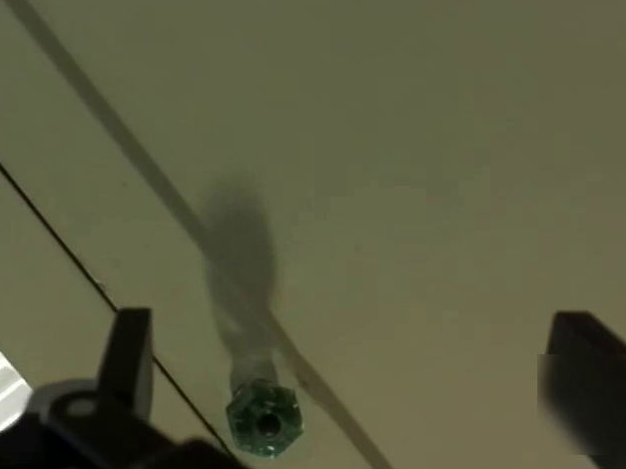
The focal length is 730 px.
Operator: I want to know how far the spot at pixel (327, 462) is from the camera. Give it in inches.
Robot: 12.1
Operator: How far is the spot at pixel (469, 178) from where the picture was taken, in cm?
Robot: 31.1
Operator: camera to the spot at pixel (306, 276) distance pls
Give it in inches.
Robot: 12.0
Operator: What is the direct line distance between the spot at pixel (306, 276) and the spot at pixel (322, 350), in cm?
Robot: 3.2
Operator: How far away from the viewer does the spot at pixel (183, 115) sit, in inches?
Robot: 11.2
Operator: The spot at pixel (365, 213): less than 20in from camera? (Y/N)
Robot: Y
